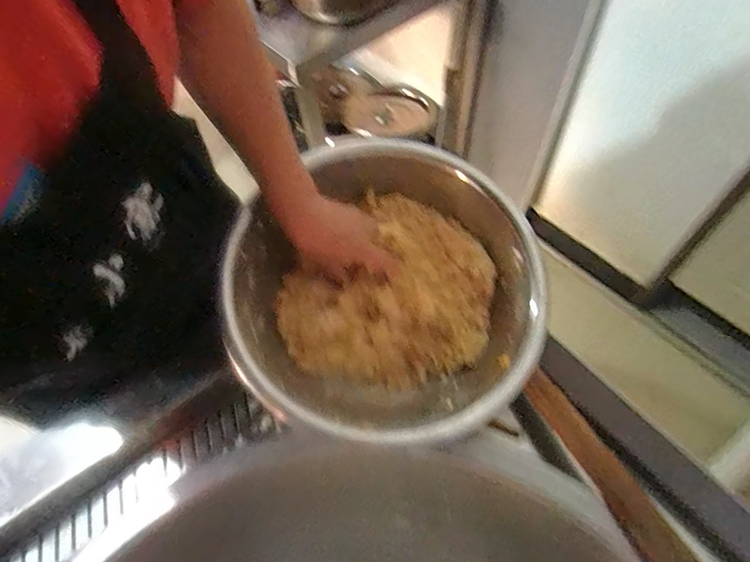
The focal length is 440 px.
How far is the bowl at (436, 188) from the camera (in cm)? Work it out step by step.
Opposite edges: (218, 289), (547, 289)
True span ~ 40.7 cm
Span in the image = 547 - 218 = 329 px
Depth = focal length * true span / span in the image = 440 * 40.7 / 329 = 54.4 cm
